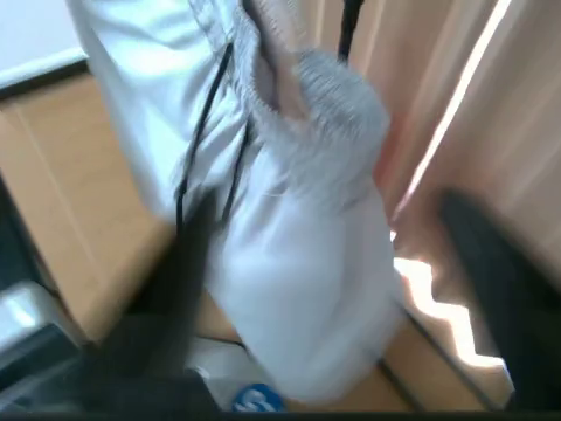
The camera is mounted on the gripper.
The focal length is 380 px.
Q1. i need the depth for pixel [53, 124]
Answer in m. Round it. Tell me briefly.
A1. 1.6 meters or so.

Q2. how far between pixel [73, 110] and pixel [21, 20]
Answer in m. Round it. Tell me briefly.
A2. Straight line: 0.4 meters.

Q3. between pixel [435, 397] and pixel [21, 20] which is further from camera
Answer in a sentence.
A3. Pixel [21, 20] is the more distant one.

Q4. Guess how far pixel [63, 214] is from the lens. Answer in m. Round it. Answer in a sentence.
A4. Pixel [63, 214] sits about 1.4 meters away.

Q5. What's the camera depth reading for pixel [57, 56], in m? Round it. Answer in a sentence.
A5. I'd estimate 1.7 meters.

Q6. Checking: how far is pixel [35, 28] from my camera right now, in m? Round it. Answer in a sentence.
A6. It's roughly 1.6 meters from the lens.

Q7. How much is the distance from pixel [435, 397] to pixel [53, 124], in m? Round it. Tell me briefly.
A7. 1.7 meters

